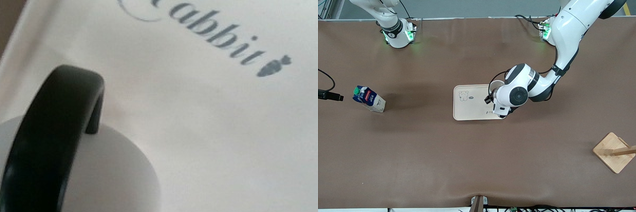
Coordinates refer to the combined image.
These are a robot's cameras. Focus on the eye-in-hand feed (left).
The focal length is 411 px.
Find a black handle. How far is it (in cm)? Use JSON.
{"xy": [46, 161], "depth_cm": 10.5}
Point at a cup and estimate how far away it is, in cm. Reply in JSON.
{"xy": [104, 197], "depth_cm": 13.7}
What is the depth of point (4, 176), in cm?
10.6
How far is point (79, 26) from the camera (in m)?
0.19
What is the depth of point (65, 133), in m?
0.11
